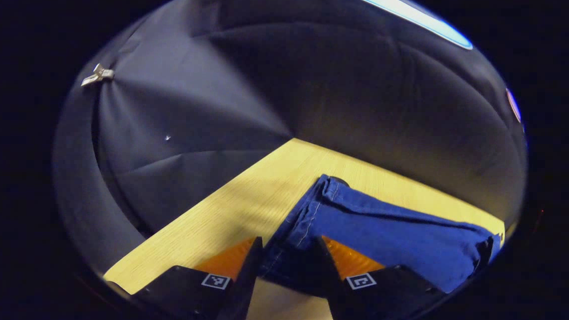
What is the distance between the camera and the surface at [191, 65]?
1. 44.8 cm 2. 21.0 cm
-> 2. 21.0 cm
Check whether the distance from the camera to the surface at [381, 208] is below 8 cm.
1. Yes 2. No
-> 2. No
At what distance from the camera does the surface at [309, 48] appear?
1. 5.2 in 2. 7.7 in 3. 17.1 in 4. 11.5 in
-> 2. 7.7 in
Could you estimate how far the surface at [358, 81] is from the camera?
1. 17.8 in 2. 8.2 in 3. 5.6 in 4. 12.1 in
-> 2. 8.2 in
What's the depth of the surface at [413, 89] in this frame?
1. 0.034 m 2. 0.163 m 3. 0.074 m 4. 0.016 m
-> 2. 0.163 m
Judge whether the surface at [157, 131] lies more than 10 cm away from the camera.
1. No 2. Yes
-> 2. Yes
